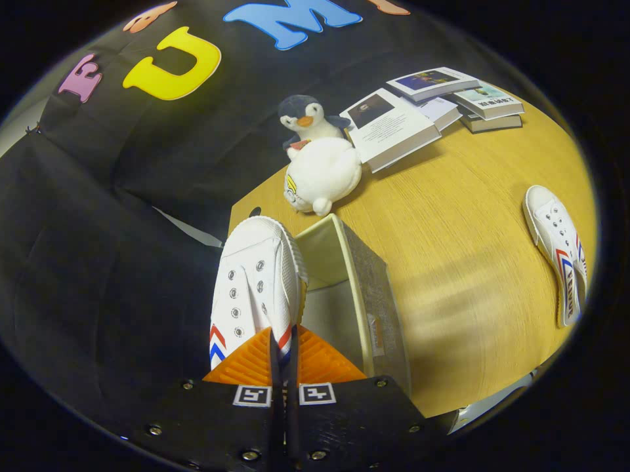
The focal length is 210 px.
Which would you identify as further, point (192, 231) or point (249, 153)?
point (192, 231)

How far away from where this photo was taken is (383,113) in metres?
0.390

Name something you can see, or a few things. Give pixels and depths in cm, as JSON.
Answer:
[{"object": "books", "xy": [392, 128], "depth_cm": 35.1}, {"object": "shoe", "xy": [251, 288], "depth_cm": 14.6}, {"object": "table", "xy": [468, 262], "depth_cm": 25.2}, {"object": "penguin", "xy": [307, 118], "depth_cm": 40.3}, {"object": "storage box", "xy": [363, 288], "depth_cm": 16.5}]

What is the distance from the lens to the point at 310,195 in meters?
0.415

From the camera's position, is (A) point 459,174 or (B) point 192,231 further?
(B) point 192,231

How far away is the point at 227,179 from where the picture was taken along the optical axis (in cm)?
78.9

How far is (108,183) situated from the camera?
1.935ft

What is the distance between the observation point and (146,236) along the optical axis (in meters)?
0.692

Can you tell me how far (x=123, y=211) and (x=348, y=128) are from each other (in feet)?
3.001

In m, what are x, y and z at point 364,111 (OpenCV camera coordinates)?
(0.138, -0.359, 0.450)

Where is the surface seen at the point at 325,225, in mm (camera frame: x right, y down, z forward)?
(10, -11, 211)

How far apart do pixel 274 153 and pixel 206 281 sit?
0.683m

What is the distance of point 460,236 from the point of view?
275 mm

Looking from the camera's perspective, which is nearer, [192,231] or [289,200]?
[289,200]

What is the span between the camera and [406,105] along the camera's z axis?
1.132 ft

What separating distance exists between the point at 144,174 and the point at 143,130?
0.759 ft

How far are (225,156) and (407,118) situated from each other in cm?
63.8

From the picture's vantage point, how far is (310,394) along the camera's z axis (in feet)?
0.200
